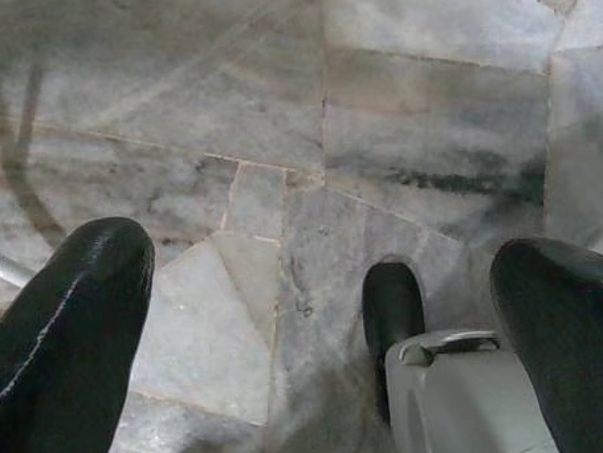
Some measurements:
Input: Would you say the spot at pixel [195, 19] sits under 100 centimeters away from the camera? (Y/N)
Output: Y.
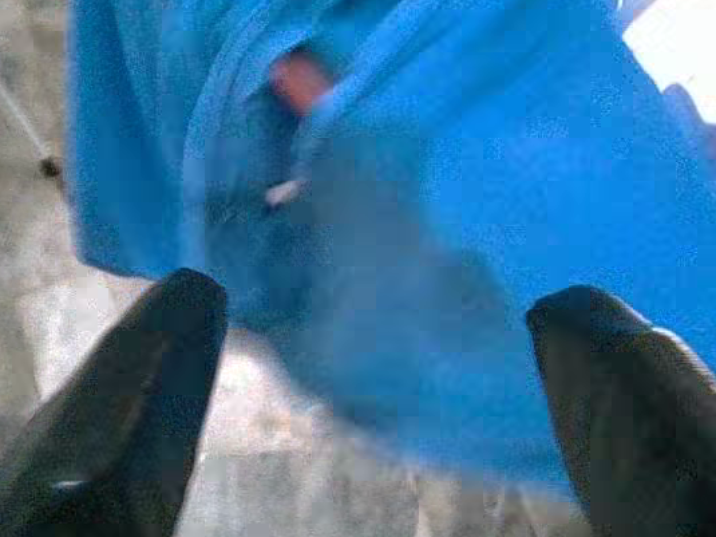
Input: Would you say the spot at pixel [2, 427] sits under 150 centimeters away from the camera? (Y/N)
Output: Y.
